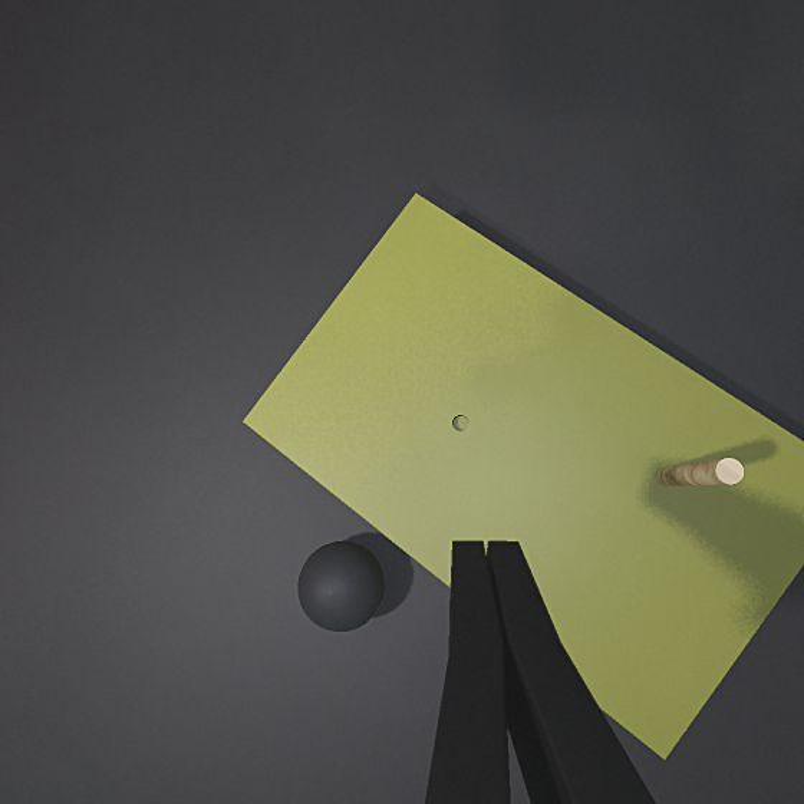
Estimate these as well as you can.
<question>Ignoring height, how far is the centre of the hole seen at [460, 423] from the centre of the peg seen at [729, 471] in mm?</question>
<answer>84 millimeters</answer>
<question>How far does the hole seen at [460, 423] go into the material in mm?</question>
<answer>4 millimeters</answer>
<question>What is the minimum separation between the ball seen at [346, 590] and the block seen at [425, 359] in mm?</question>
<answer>14 millimeters</answer>
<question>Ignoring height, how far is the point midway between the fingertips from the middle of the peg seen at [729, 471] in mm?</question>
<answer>74 millimeters</answer>
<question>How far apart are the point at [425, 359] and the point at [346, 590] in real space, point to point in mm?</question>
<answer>104 millimeters</answer>
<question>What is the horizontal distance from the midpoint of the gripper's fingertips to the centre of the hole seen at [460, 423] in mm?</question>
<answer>46 millimeters</answer>
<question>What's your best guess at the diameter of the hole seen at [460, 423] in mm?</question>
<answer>7 millimeters</answer>
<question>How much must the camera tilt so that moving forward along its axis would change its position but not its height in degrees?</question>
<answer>78 deg</answer>
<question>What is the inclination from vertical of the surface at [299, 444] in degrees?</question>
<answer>90 deg</answer>
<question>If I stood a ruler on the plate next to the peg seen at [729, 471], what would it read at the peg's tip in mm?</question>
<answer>65 millimeters</answer>
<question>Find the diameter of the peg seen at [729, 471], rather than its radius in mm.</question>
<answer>8 millimeters</answer>
